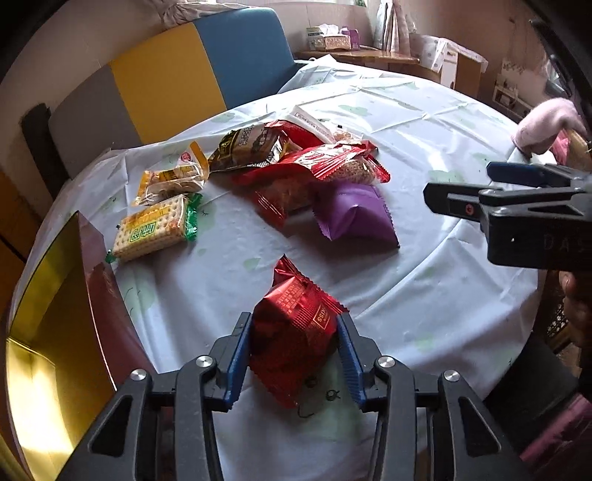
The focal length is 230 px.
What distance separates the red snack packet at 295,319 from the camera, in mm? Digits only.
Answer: 96
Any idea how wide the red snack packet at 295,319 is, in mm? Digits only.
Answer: 40
